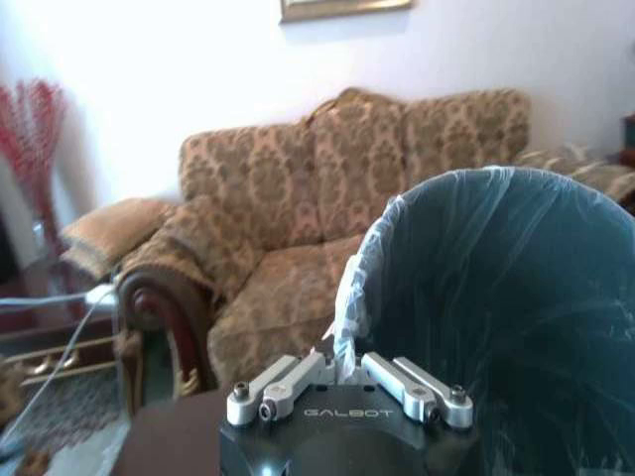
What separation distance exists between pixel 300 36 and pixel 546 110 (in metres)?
1.709

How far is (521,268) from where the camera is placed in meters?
0.274

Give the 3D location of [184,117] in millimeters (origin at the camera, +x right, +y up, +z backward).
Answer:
(-831, 568, -1946)

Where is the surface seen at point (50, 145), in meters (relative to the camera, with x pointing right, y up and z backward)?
(-1.528, 0.412, -1.808)

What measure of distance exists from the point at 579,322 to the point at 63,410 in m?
2.151

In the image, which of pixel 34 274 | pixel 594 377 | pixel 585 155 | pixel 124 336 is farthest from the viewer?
pixel 585 155

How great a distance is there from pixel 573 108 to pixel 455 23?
0.982 m

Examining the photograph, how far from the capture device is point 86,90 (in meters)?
1.852

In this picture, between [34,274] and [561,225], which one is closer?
[561,225]

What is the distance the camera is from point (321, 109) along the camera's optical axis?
1925 mm

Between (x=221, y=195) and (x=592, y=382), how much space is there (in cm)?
170.5

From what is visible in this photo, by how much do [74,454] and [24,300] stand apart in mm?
582

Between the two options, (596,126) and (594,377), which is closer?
(594,377)

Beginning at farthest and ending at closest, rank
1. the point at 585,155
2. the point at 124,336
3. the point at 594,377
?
the point at 585,155 → the point at 124,336 → the point at 594,377

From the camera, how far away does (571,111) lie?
7.279 ft

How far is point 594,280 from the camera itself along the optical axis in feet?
0.820

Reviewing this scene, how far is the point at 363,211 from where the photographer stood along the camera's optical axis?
6.038 feet

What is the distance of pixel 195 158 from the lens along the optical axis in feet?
5.694

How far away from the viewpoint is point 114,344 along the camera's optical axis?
1.374 m

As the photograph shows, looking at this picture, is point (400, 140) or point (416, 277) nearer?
point (416, 277)

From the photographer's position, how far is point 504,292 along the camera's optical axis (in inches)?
11.20

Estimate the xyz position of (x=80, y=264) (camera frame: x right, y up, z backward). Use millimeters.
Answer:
(-1237, -83, -1650)

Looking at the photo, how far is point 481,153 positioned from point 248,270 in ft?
4.613
